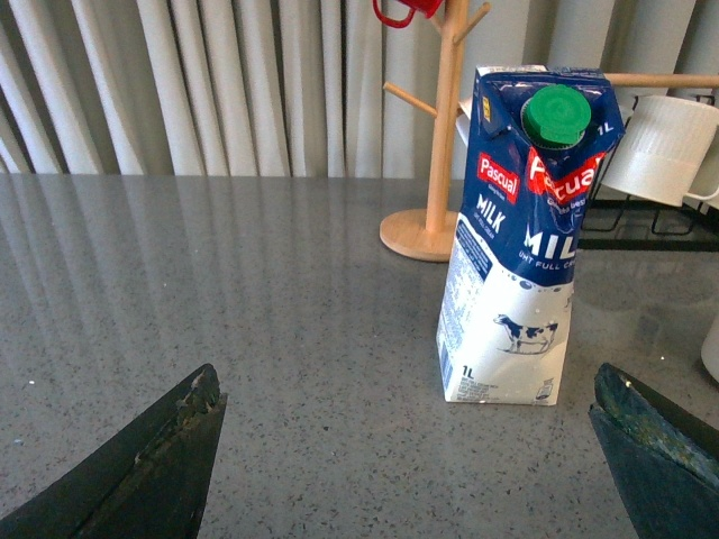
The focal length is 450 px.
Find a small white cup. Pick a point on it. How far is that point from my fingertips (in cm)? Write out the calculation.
Where the fingertips would meet: at (398, 370), depth ≈ 10.2 cm
Small white cup: at (663, 148), depth ≈ 44.2 cm
Ahead = object depth − fingertip depth = 44.2 − 10.2 = 34.0 cm
Right of the fingertips ≈ 29.4 cm
Down from the fingertips ≈ -14.9 cm
Distance = √(ahead² + right² + down²) = √(34.0² + 29.4² + (-14.9)²) = 47.4 cm
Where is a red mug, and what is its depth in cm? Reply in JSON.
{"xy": [383, 17], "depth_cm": 41.9}
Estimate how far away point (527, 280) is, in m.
0.226
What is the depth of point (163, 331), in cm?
36.7
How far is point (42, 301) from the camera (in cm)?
40.3
